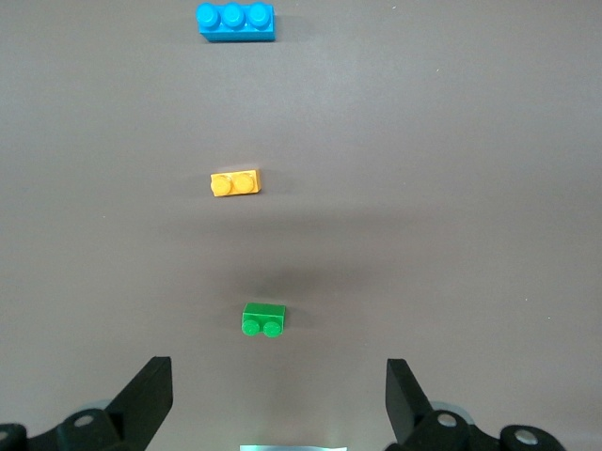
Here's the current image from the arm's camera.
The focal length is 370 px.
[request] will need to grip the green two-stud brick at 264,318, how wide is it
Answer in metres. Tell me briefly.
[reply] 0.064 m
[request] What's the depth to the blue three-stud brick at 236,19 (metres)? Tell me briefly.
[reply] Estimated at 0.436 m.
